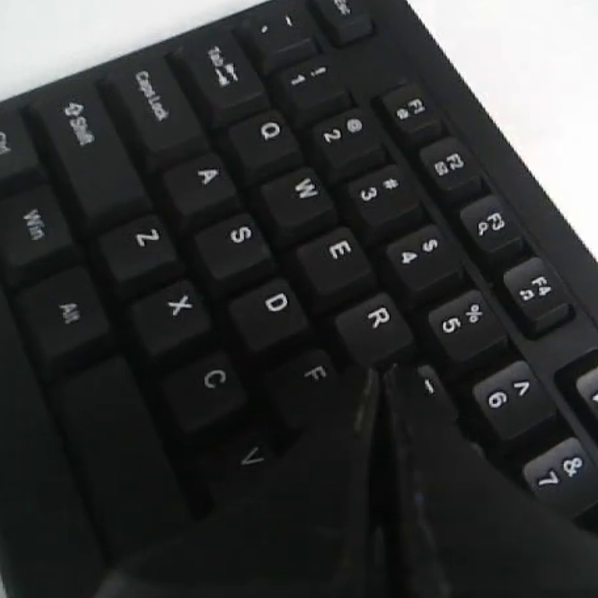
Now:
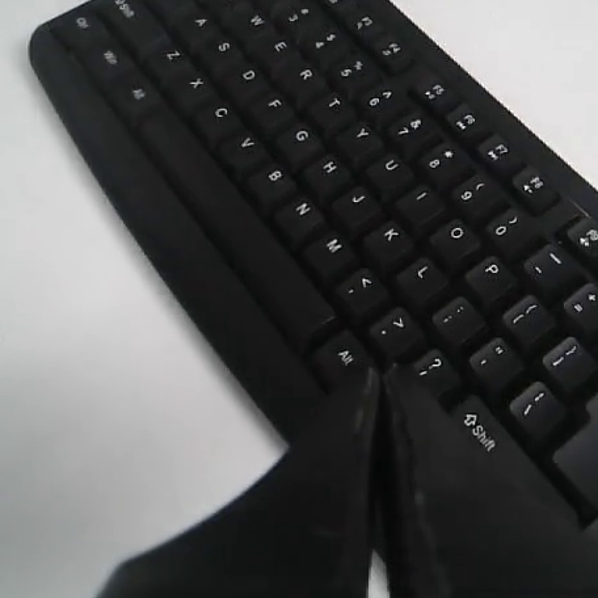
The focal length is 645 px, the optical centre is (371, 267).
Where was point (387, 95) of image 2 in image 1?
[521, 385]
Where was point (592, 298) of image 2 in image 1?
out of view
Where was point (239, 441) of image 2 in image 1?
out of view
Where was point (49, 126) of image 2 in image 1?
out of view
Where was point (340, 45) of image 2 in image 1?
[445, 261]
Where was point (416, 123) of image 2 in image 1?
[571, 462]
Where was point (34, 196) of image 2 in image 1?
out of view
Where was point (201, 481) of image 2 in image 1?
out of view
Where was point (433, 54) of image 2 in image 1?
out of view
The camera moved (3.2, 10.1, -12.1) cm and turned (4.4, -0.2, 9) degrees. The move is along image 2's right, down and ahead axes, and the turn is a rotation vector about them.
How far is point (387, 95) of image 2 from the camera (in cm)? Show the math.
Same point in image 1: (521, 385)
Lens distortion: small
With the camera's turn undone = (521, 385) rotated by (-4.4, 0.2, -9) degrees = (547, 411)
Parallax in y = 411 - 95 = 316 px
Pixels from centre = 411 - 267 = 144 px
Depth = (focal length × move down - pixels from centre × move ahead) / parallax = (645 × 10.1 - 144 × (-12.1)) / 316 = (6514.5 - (-1742.4)) / 316 = 8256.9 / 316 = 26.1 cm
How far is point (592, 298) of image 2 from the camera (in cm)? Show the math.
Same point in image 1: out of view, so can't triangulate
Depth ≈ 22.1 cm
